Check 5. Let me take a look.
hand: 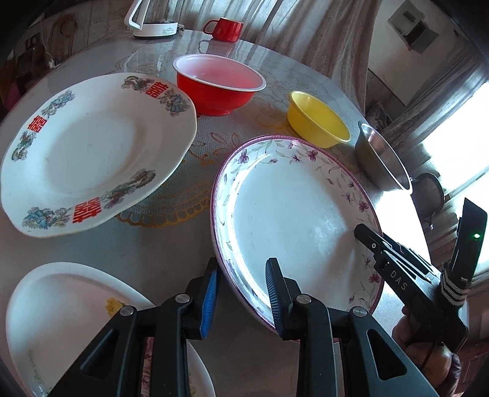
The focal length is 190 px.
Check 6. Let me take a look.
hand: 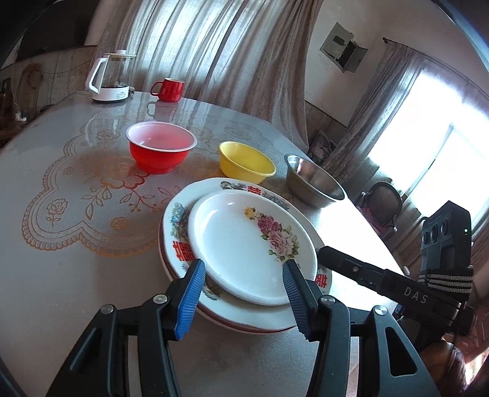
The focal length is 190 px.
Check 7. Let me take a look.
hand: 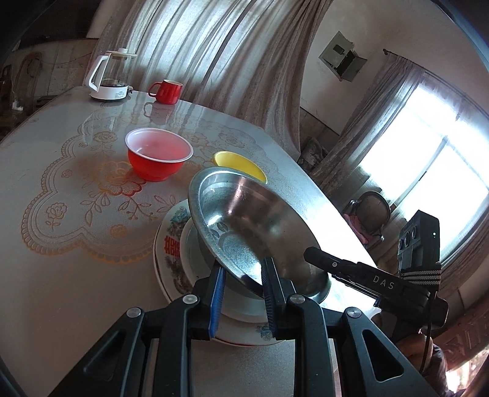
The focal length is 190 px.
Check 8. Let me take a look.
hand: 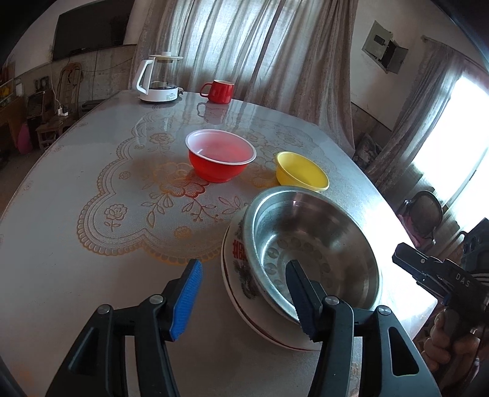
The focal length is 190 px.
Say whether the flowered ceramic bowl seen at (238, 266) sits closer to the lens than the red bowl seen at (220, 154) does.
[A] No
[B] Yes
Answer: [B] Yes
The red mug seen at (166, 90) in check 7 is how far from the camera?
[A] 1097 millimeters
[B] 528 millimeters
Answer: [B] 528 millimeters
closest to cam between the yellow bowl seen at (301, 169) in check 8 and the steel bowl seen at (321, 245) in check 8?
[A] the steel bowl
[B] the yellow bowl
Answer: [A] the steel bowl
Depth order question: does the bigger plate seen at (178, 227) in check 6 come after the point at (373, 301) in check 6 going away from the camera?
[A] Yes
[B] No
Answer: [B] No
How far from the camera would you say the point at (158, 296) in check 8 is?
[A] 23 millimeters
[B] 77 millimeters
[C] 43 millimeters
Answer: [B] 77 millimeters
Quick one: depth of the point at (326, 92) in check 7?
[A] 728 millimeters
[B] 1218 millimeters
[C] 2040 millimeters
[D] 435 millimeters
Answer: [C] 2040 millimeters
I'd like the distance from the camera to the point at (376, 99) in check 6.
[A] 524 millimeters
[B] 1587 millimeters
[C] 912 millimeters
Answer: [B] 1587 millimeters
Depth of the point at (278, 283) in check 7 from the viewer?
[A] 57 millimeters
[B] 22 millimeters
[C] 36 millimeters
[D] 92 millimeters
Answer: [D] 92 millimeters
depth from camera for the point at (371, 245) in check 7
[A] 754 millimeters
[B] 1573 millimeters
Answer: [B] 1573 millimeters
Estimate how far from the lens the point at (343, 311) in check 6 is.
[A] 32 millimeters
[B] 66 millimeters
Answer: [B] 66 millimeters
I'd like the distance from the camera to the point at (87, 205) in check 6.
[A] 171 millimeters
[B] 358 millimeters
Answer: [A] 171 millimeters
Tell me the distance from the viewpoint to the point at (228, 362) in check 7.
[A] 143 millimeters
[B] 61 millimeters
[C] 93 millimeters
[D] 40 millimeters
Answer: [A] 143 millimeters
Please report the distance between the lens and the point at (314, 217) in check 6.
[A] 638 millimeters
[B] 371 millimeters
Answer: [B] 371 millimeters
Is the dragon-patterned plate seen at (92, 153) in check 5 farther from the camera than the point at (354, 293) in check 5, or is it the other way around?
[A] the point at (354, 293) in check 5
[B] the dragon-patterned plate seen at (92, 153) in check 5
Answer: [A] the point at (354, 293) in check 5
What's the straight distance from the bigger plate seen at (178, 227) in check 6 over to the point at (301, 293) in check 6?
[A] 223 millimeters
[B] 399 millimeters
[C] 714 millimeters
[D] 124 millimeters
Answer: [D] 124 millimeters
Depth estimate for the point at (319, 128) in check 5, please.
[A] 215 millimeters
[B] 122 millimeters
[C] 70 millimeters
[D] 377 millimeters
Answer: [A] 215 millimeters
